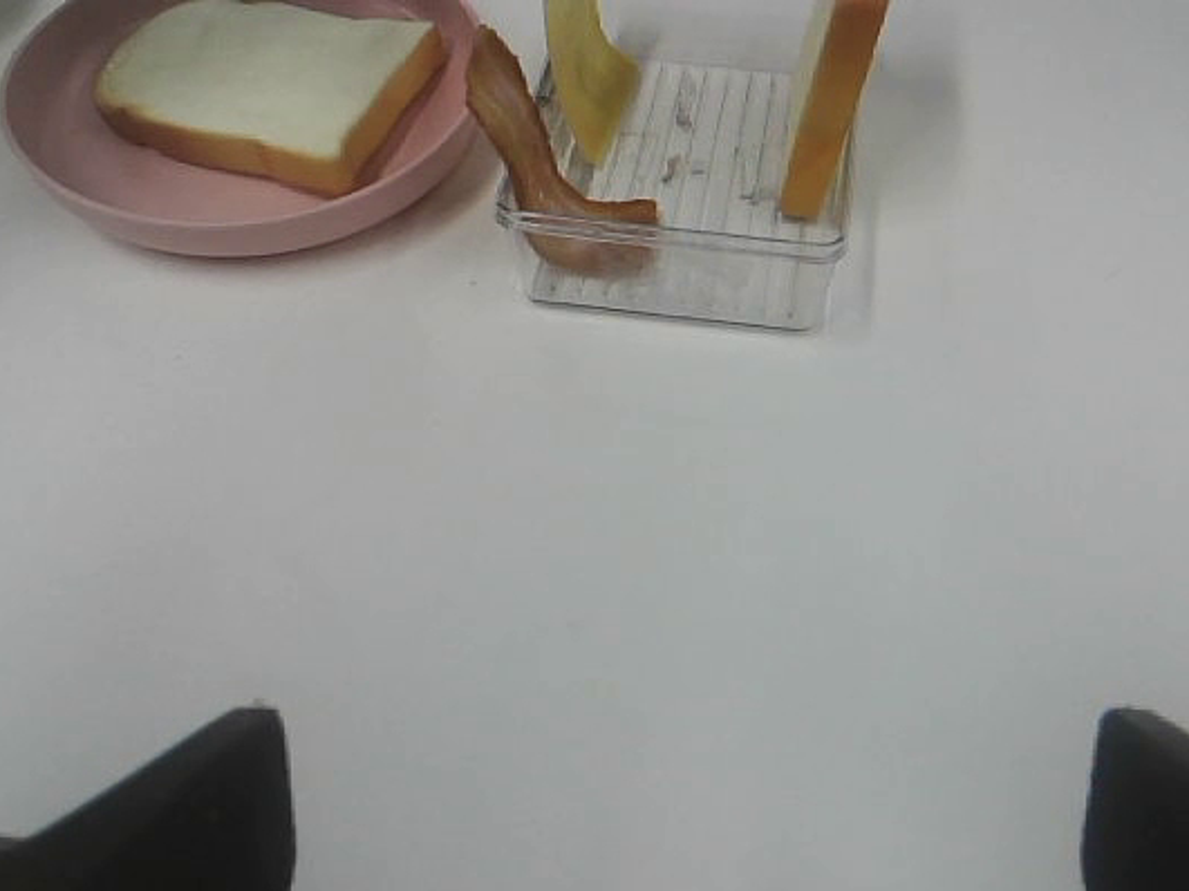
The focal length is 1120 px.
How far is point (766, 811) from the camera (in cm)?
32.9
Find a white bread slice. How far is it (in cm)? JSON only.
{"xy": [281, 90], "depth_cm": 47.7}
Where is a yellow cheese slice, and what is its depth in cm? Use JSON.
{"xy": [594, 79], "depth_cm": 49.5}
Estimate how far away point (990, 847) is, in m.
0.325
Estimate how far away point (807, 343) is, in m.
0.438
